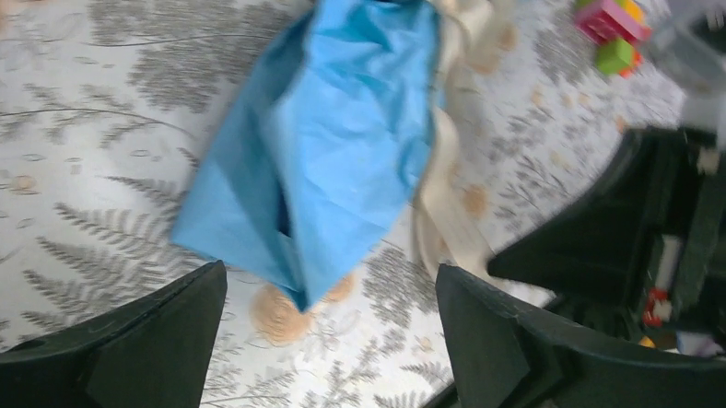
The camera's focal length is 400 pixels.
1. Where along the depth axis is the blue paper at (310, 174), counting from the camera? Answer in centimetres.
21
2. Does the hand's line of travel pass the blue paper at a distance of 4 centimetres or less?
Yep.
